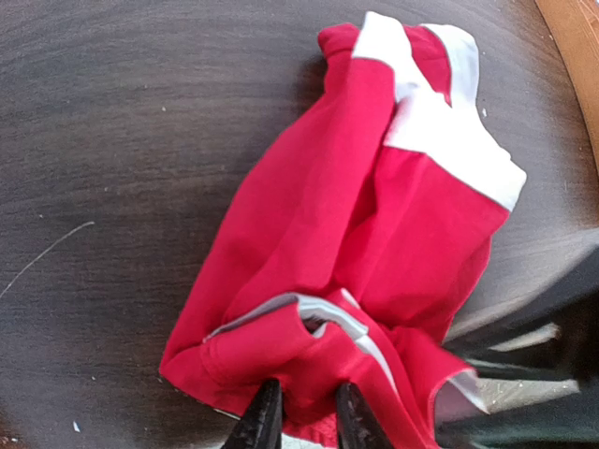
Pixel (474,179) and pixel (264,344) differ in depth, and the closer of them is pixel (264,344).
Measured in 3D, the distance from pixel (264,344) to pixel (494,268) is 135 mm.
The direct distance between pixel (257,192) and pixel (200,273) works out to 33 mm.
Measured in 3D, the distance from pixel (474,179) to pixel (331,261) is 66 mm.
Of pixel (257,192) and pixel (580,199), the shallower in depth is pixel (257,192).
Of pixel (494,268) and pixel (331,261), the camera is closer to pixel (331,261).
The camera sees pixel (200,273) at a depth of 99 mm.
